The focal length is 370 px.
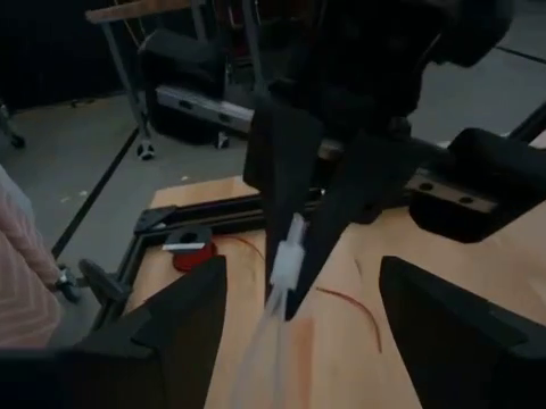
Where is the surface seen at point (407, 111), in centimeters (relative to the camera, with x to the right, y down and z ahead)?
(6.0, -4.2, 16.5)

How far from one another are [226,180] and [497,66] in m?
3.333

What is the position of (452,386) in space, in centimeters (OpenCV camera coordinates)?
(3.5, 3.6, 7.2)

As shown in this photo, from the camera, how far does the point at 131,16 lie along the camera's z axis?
2.199 m

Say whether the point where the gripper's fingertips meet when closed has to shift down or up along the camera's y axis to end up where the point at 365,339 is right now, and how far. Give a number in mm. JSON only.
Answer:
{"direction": "down", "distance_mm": 116}

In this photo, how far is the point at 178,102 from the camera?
176mm

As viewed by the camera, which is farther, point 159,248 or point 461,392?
point 159,248

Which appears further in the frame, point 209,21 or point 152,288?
point 209,21

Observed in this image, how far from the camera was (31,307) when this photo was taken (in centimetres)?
105.8

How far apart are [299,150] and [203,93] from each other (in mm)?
61

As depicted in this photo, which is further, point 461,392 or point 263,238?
point 263,238

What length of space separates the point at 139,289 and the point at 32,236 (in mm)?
881

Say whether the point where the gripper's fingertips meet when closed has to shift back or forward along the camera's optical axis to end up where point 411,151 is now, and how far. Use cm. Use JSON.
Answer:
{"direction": "forward", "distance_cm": 3.9}

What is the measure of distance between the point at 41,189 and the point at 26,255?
1.699 metres

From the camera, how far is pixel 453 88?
9.384ft

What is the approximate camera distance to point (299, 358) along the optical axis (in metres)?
0.361

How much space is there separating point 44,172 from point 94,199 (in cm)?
84.8

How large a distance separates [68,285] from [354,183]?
5.130 ft

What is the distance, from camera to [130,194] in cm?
222.5

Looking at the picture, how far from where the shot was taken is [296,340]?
380 millimetres

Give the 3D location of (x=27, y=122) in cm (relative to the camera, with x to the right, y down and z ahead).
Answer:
(-265.0, -89.2, 396.0)

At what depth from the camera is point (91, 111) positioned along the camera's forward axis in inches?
153.51

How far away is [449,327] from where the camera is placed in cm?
7.2

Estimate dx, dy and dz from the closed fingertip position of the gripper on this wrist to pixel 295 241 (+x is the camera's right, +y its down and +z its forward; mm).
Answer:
(-3, -7, 20)

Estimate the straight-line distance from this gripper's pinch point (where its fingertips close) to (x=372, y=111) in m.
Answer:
0.086

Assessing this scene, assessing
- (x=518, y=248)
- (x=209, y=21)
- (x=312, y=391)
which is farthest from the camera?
(x=209, y=21)

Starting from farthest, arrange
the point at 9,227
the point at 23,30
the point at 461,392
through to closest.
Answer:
the point at 23,30
the point at 9,227
the point at 461,392
